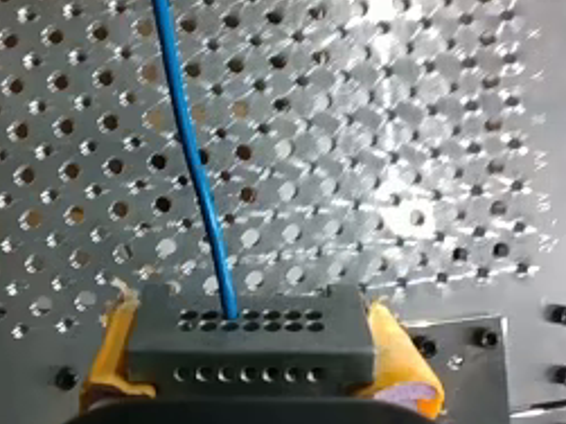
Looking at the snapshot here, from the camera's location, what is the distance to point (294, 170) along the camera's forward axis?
0.321 meters

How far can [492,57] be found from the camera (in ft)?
1.092

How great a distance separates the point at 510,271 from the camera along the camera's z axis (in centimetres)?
33.9

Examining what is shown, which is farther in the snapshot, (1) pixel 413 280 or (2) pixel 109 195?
(1) pixel 413 280

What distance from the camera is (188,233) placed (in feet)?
1.033

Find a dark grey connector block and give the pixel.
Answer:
(251,339)

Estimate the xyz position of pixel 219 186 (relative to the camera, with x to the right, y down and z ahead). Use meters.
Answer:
(-0.030, -0.012, 0.316)

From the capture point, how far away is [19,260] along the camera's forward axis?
0.304 meters

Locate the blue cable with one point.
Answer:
[190,138]

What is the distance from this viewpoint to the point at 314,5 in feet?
1.050

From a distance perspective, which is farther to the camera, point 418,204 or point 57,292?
point 418,204

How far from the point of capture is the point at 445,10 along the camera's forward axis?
12.93 inches

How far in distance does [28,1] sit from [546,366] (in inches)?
11.83

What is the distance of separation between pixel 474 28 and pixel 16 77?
0.213m

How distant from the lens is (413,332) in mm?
328

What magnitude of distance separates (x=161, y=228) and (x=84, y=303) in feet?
0.164

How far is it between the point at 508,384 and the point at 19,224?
248 mm

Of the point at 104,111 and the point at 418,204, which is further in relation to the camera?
the point at 418,204

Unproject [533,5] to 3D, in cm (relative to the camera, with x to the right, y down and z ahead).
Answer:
(11.8, -9.7, 33.5)
